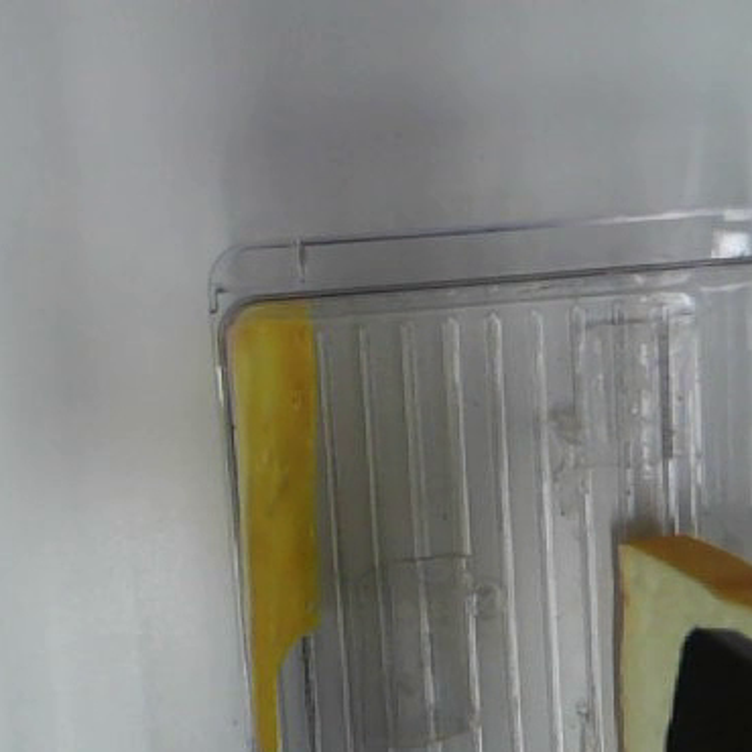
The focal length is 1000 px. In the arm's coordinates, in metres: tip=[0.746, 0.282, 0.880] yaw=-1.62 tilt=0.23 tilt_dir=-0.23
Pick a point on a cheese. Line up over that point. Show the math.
Cheese: pixel (277, 511)
Going straight down, the gripper lands at: (235, 482)
Error right in the image ≈ 0.009 m
Error up in the image ≈ -0.003 m
Image right, in the arm's axes = (cos(yaw), sin(yaw)) = (cos(-1.62), sin(-1.62)) = (-0.049, -0.999)
Image up, in the arm's axes = (-sin(yaw), cos(yaw)) = (0.999, -0.049)
Move = error right × image right + error up × image up = 0.009 × (-0.049, -0.999) + (-0.003) × (0.999, -0.049) = (-0.003, -0.009) m
Target = tip + move = (0.746, 0.282) + (-0.003, -0.009) = (0.743, 0.273) m
Length of the move = √((-0.003)² + (-0.009)²) = 0.009 m
Lined up already (within 0.02 m)? 0.009 < 0.02, so yes
